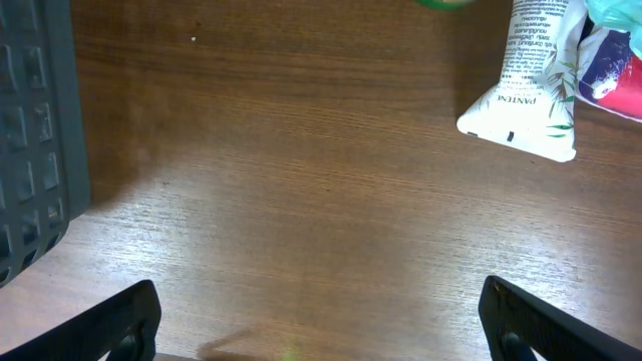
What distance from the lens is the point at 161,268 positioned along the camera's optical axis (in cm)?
32.2

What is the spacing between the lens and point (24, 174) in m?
0.214

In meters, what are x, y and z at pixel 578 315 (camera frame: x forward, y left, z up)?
(0.295, -0.235, -0.123)

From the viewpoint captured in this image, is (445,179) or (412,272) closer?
(445,179)

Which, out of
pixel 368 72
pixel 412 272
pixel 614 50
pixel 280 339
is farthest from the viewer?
pixel 280 339

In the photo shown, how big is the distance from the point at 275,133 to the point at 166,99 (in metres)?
0.095

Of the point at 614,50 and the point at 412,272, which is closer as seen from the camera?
the point at 614,50

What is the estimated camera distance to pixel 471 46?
0.234 m

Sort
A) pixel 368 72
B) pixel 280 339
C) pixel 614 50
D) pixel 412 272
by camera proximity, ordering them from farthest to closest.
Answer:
1. pixel 280 339
2. pixel 412 272
3. pixel 368 72
4. pixel 614 50

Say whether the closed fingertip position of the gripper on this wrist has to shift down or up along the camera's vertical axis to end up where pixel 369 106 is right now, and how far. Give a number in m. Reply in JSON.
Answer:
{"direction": "up", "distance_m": 0.092}

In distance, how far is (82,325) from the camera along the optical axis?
0.070m

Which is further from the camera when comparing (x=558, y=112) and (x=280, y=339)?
(x=280, y=339)

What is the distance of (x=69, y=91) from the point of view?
0.845ft

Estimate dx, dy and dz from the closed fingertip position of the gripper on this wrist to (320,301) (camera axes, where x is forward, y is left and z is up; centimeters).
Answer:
(22.2, 0.0, -8.3)

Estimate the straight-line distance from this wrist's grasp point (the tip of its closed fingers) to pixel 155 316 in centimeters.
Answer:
5.0

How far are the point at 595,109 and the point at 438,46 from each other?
0.126 metres

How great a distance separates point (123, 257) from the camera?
1.057 ft

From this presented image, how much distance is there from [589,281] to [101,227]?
452 millimetres

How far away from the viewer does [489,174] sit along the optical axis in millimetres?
262

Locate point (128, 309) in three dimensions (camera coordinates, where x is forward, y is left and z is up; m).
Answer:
(0.084, 0.050, -0.033)

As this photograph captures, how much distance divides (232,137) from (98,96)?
118 millimetres

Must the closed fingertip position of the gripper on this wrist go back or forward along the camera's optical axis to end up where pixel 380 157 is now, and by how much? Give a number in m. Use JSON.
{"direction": "forward", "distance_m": 0.171}

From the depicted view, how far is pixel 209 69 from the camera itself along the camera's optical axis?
0.257 m

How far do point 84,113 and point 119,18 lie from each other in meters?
0.088

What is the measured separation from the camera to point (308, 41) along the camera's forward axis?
24.3 centimetres

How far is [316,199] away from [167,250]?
0.158 meters

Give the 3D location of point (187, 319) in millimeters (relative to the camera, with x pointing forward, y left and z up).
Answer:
(340, 142, -145)
